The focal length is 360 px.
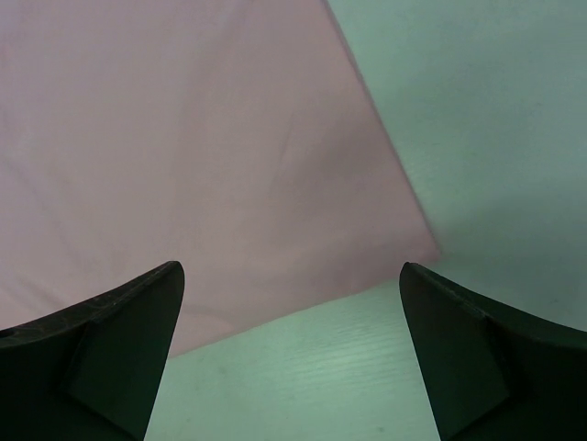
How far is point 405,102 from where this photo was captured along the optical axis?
21.4 cm

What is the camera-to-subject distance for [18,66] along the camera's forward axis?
1.050ft

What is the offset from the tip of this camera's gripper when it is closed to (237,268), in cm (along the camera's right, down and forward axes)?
(-3.6, 1.6, 10.7)

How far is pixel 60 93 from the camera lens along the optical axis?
30.5 centimetres

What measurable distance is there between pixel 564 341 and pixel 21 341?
0.334 feet

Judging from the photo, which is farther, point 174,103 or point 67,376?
point 174,103

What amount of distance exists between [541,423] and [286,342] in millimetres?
193

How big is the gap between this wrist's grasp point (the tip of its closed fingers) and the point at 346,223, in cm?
8.9

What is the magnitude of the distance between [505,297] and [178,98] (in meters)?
0.252

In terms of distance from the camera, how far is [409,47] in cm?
21.2

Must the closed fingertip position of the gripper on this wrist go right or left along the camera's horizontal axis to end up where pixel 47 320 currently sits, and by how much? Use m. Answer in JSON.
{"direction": "left", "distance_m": 0.056}

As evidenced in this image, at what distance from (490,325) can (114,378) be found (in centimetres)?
9.3

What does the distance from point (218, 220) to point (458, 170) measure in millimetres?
160

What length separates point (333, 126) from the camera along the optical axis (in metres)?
0.229

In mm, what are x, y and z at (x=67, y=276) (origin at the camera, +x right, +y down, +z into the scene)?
(-195, 49, 311)

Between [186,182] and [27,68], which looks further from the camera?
[27,68]

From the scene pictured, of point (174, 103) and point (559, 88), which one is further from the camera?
point (174, 103)

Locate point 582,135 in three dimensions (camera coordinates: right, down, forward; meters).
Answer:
(0.151, -0.043, 0.185)

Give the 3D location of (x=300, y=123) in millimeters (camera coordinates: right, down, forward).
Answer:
(6, -62, 236)

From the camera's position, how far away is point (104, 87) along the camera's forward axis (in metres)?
0.289

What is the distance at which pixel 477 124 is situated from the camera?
0.202 meters

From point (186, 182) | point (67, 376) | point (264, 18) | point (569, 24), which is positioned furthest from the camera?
point (186, 182)

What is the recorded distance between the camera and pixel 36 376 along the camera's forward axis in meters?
0.066

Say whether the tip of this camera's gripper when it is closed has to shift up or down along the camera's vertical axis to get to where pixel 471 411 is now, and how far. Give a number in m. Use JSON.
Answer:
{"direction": "down", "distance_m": 0.028}

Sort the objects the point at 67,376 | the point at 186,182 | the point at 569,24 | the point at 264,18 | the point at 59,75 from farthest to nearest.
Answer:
the point at 59,75 → the point at 186,182 → the point at 264,18 → the point at 569,24 → the point at 67,376

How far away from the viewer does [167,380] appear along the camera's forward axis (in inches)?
11.07

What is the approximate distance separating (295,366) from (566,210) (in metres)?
0.185
